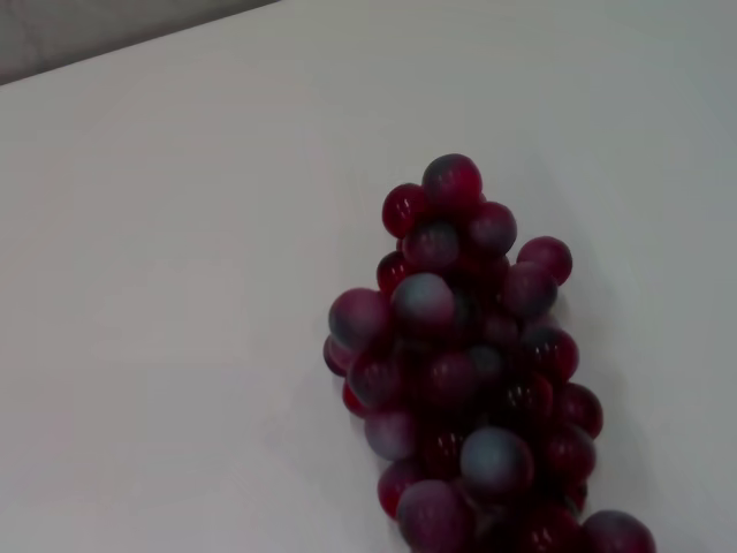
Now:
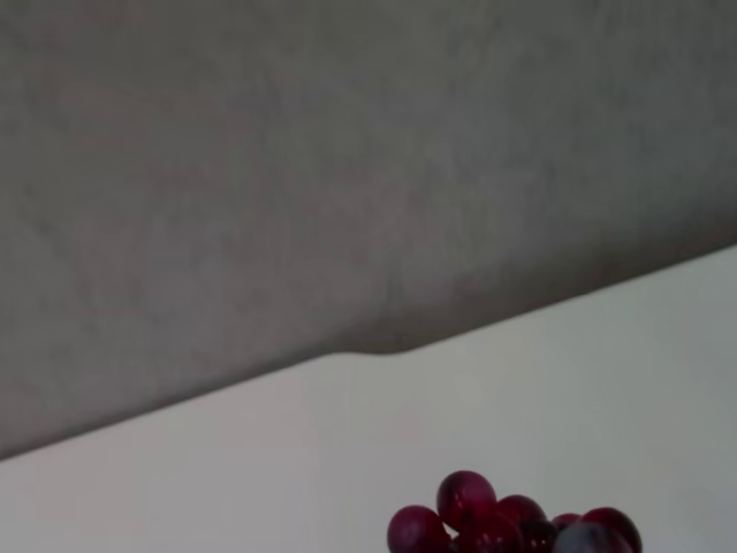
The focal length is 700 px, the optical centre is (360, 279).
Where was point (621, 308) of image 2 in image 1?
out of view
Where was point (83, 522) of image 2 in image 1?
[143, 124]
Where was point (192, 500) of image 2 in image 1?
[265, 102]
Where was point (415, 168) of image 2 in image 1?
out of view
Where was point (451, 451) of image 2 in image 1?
[582, 46]
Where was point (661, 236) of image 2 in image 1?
out of view
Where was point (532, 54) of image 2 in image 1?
out of view
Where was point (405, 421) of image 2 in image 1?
[522, 20]
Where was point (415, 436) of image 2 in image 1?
[534, 34]
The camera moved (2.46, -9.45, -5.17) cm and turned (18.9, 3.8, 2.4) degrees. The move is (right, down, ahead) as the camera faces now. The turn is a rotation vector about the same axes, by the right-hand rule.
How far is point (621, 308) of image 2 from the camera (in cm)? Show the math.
Match in image 1: out of view, so can't triangulate
Depth by eye ≈ 46.8 cm
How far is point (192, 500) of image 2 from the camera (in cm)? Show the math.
Match in image 1: (265, 102)
Lens distortion: small
With the camera's turn undone = (265, 102) rotated by (-18.9, -3.8, -2.4) degrees = (218, 341)
Disparity in y = 341 - 500 = -159 px
Pixels from centre = 341 - 279 = 62 px
Depth = (focal length * move down - pixels from centre * move ahead) / disparity = (700 * (-9.45) - 62 * (-5.17)) / (-159) = (-6615 - (-320.54)) / (-159) = -6294.46 / (-159) = 39.6 cm
